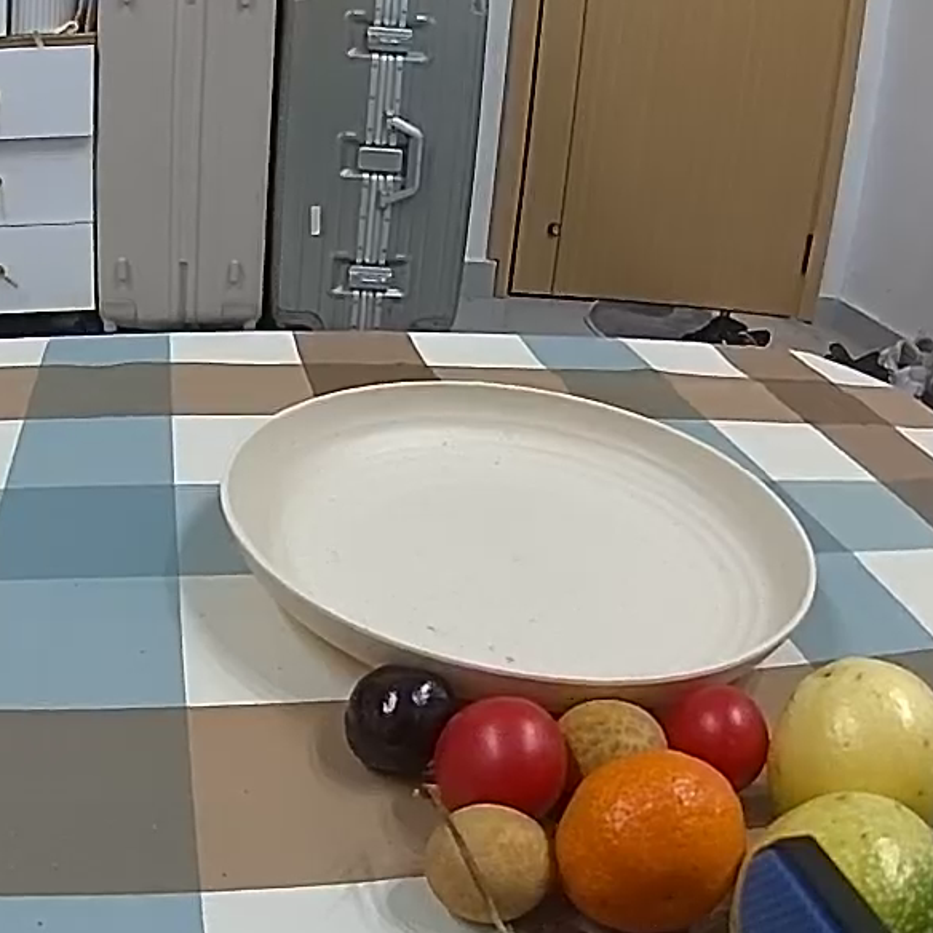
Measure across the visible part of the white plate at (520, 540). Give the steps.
True size ≈ 22.1 cm
Edges: (223, 497), (813, 587)
Size in pixels = √((813 − 223)² + (587 − 497)²) = 597 px
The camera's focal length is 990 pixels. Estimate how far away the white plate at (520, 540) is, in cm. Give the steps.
Depth = focal length × true size / size in pixels = 990 × 22.1 / 597 = 36.6 cm
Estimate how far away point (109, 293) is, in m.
1.805
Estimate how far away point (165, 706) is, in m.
0.295
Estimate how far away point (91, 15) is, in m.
1.541
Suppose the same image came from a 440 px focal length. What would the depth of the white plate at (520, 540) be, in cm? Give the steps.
Depth = focal length × true size / size in pixels = 440 × 22.1 / 597 = 16.3 cm
